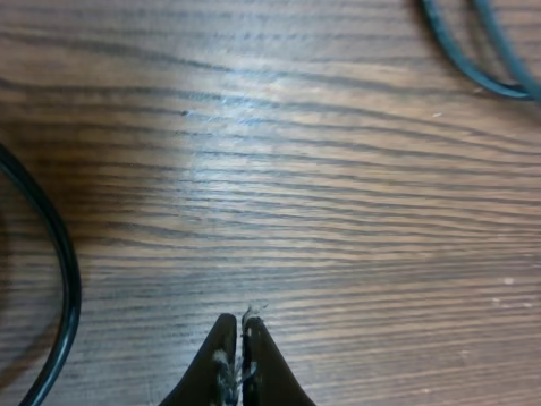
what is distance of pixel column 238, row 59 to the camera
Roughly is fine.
Close to 0.12 m.
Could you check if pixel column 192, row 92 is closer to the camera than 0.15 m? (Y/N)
Y
